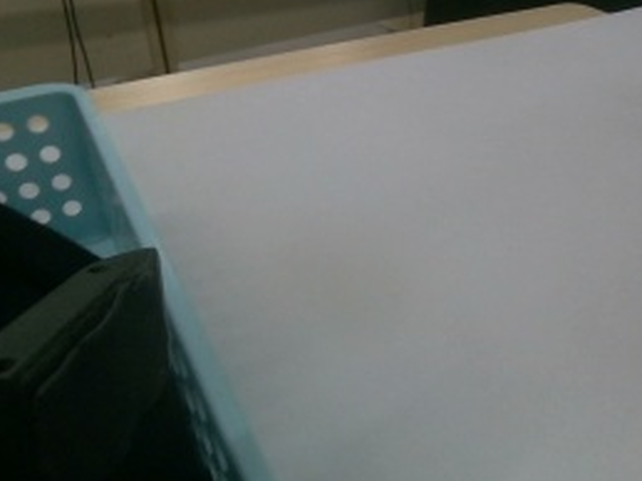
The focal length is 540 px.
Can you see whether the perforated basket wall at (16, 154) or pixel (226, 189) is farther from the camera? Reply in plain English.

Of the perforated basket wall at (16, 154) and pixel (226, 189), the more remote from the camera is pixel (226, 189).

